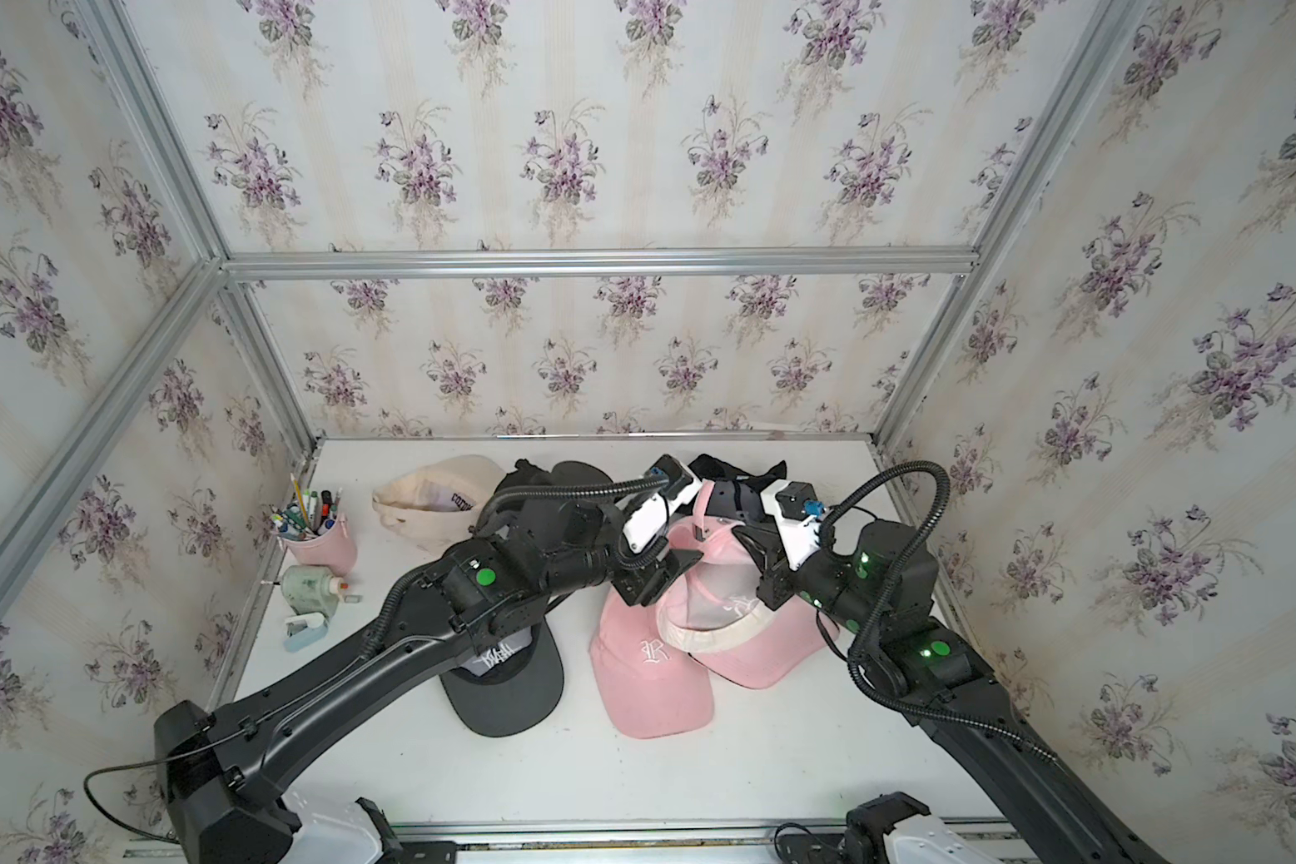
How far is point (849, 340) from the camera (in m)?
1.130
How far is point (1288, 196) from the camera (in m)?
0.591
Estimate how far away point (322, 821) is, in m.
0.540
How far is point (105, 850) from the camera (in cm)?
74.0
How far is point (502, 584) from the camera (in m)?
0.479
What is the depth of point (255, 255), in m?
0.955
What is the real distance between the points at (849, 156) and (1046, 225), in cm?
29.6
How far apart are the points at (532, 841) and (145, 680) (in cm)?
56.1
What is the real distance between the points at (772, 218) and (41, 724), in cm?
116.1
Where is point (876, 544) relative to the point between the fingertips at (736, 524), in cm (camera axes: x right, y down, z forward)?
8.1, 1.0, -18.3
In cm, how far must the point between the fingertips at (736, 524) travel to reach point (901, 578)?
22.8
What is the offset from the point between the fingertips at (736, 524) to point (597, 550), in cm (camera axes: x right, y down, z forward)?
-17.5, 1.5, -18.3
